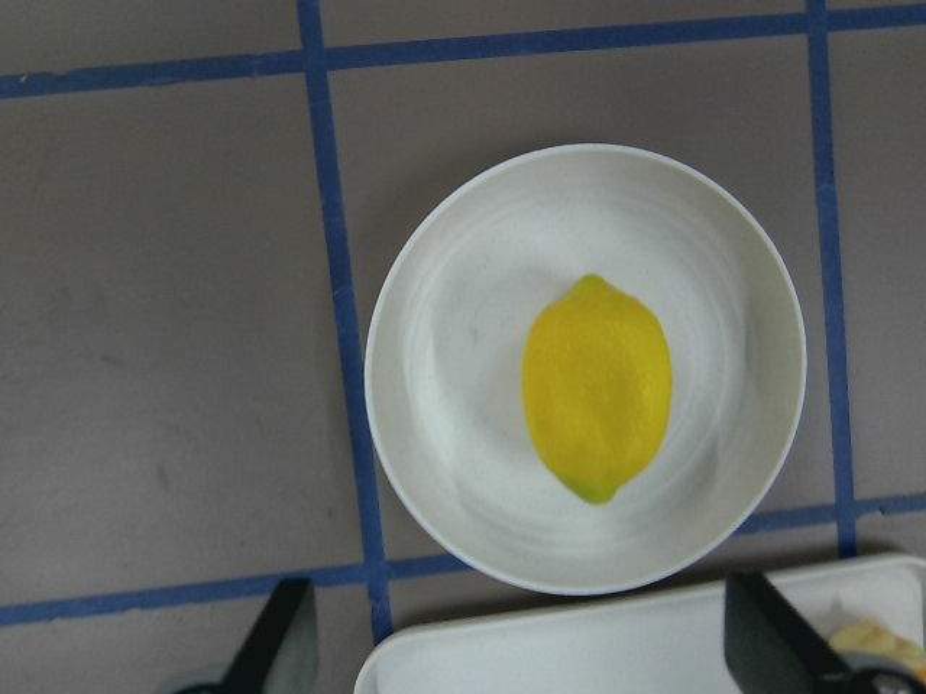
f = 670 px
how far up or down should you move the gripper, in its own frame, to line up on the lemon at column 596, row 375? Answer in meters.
up: 0.035
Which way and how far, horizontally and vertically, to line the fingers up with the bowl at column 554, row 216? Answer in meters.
right: 0.028, up: 0.101
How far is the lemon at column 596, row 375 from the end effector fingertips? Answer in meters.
0.119
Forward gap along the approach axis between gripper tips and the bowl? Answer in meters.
0.162
